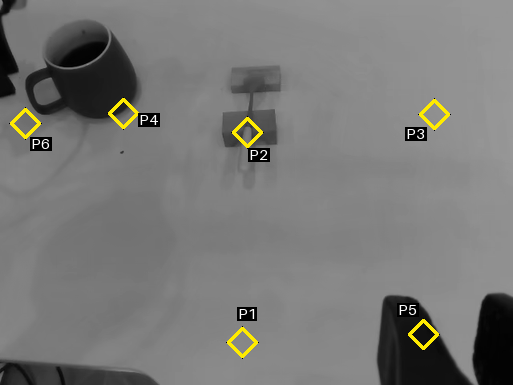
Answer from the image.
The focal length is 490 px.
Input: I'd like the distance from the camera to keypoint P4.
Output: around 606 mm
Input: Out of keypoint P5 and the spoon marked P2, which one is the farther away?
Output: the spoon marked P2
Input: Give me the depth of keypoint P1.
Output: around 460 mm
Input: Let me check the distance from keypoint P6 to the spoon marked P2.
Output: around 281 mm
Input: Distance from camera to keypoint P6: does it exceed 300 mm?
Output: yes
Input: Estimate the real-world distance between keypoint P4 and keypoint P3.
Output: around 373 mm
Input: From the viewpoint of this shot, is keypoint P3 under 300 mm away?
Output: no
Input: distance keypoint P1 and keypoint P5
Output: around 378 mm
